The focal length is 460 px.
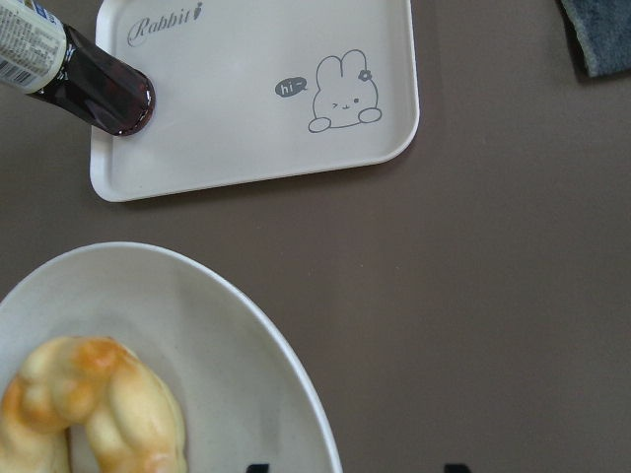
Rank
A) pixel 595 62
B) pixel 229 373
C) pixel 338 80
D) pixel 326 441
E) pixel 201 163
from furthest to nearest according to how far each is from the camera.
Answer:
pixel 201 163
pixel 338 80
pixel 595 62
pixel 229 373
pixel 326 441

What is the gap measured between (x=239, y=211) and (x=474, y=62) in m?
0.21

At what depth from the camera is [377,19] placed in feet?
1.17

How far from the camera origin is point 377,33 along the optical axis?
35.5cm

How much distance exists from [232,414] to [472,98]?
0.26 metres

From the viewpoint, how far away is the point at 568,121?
0.987ft

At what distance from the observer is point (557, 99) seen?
0.30m

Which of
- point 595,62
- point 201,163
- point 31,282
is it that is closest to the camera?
point 31,282

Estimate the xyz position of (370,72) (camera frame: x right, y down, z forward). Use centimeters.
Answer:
(4.1, -12.6, 35.3)

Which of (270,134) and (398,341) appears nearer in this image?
(398,341)

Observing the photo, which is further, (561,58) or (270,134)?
(270,134)

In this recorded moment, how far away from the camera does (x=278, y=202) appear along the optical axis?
1.209 feet

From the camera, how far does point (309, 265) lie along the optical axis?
1.155ft

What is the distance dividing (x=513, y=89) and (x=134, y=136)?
328mm

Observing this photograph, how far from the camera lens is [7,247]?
473mm

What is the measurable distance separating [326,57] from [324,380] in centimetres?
25.3

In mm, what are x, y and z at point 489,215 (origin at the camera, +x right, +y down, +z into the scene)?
(118, -13, 311)

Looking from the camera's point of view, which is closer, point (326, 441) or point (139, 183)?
point (326, 441)

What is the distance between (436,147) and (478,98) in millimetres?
45

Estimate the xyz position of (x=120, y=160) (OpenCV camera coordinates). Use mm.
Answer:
(-186, -71, 432)

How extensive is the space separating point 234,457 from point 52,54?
0.30m

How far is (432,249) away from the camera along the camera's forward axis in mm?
321

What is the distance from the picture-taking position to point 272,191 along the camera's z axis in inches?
14.64
